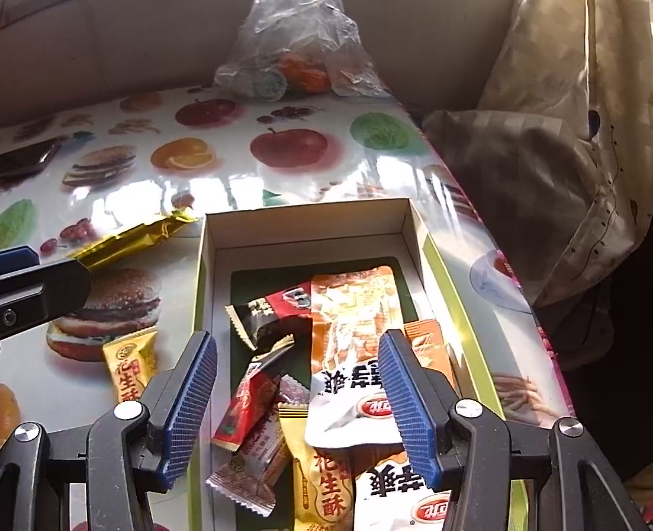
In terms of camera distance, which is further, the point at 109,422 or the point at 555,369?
the point at 555,369

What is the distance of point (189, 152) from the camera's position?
36.4cm

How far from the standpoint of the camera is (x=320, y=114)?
42.8cm

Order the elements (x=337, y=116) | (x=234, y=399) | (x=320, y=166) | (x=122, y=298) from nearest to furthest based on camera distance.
(x=234, y=399) < (x=122, y=298) < (x=320, y=166) < (x=337, y=116)

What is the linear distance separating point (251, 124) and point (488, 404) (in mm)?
385

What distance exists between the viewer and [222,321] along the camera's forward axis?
22.4cm

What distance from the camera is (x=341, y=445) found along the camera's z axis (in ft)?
0.500

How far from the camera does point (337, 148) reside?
0.369 metres

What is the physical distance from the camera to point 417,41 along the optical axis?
1.757 feet

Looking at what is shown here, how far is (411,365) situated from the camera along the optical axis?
97 mm

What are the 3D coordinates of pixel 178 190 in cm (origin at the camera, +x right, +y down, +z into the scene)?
(-13.9, -7.0, 31.8)

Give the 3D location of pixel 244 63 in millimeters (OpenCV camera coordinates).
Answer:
(-107, -273, 430)

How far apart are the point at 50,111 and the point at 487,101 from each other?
31.91 inches

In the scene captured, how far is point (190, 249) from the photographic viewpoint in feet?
0.880

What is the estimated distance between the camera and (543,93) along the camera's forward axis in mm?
518

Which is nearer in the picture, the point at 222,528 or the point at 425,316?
the point at 222,528

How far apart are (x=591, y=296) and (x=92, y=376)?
72.5 centimetres

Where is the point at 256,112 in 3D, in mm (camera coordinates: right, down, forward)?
(-88, -196, 431)

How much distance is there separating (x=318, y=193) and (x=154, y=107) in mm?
323

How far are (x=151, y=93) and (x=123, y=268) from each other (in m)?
0.388

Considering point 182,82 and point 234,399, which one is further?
point 182,82

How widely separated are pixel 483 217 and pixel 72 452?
597 mm

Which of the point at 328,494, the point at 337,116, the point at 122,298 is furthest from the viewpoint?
the point at 337,116
